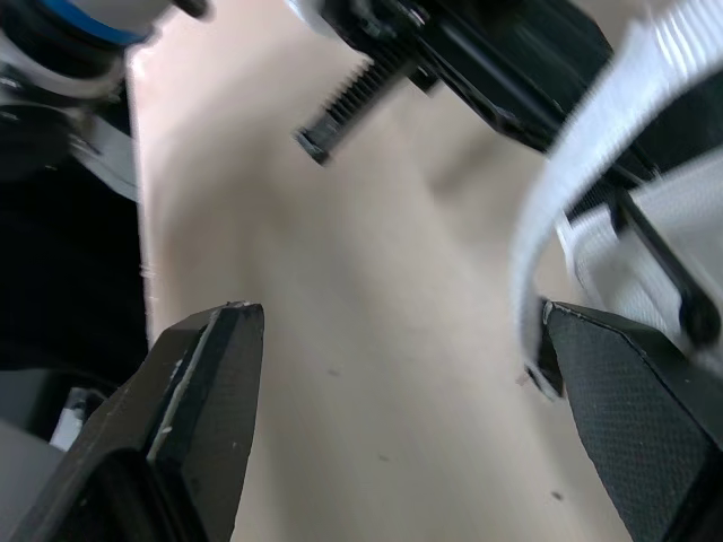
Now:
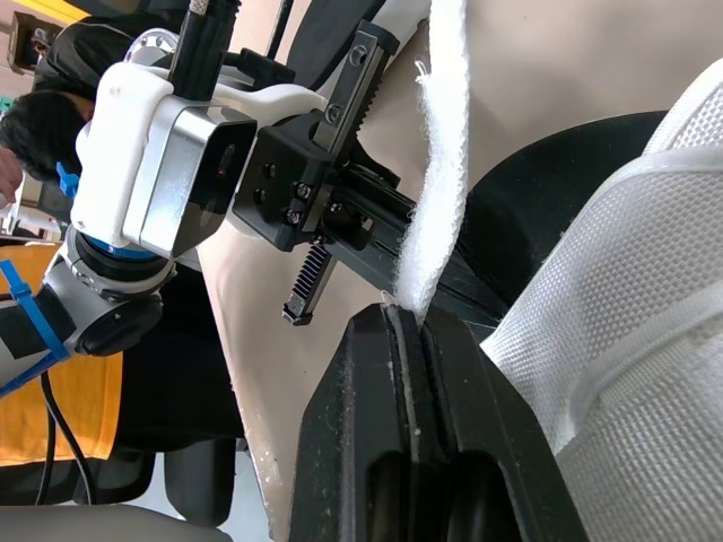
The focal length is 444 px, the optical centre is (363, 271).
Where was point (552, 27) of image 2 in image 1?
out of view
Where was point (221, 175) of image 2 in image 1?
out of view
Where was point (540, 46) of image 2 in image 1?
out of view
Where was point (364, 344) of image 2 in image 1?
on the gripper
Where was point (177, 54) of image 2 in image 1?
out of view
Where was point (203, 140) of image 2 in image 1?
out of view
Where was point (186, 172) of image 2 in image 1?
out of view
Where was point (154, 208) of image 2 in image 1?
out of view
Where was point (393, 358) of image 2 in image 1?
on the gripper
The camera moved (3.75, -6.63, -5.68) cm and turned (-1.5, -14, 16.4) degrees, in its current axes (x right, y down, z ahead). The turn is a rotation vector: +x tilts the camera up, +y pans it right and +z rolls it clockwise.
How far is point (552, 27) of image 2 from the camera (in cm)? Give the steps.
In image 1: out of view, so can't triangulate
Depth by eye ≈ 18.4 cm
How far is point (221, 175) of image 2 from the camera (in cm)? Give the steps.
In image 1: out of view, so can't triangulate
Depth by eye ≈ 12.7 cm
